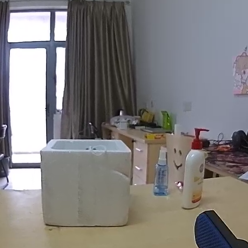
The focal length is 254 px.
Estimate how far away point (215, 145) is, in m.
1.510
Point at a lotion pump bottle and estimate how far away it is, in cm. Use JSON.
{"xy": [194, 173], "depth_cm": 56.7}
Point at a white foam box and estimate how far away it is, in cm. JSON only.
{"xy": [86, 183], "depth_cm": 49.1}
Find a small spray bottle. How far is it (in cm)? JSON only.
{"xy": [160, 173], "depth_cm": 68.8}
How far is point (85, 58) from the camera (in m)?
3.817
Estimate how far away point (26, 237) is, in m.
0.452
